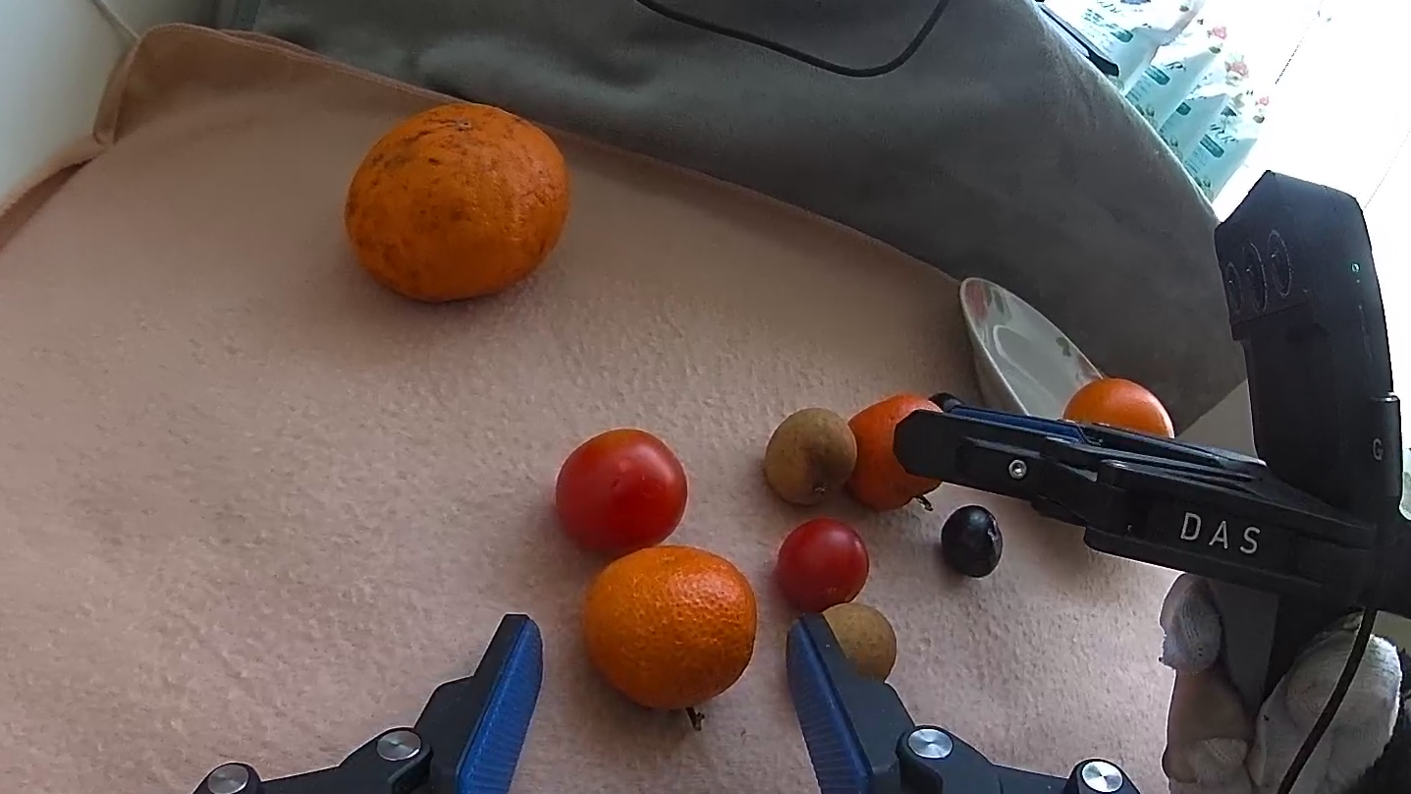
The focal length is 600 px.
If I put my fingers on the right side of the large orange at pixel (456, 206), from the camera's view, are they between the large orange at pixel (456, 206) and the small orange at pixel (668, 615)?
Answer: yes
A puck slides from the large orange at pixel (456, 206) horizontally toward the left border of the image. Will it go over the image's central vertical line?
Answer: no
Scanning the photo from top to bottom, which of the large orange at pixel (456, 206) or the small orange at pixel (668, 615) would you reach first?
Answer: the large orange
Would turning the camera to the right make the peach cloth at pixel (215, 495) drift toward the edge of the frame?
Answer: yes
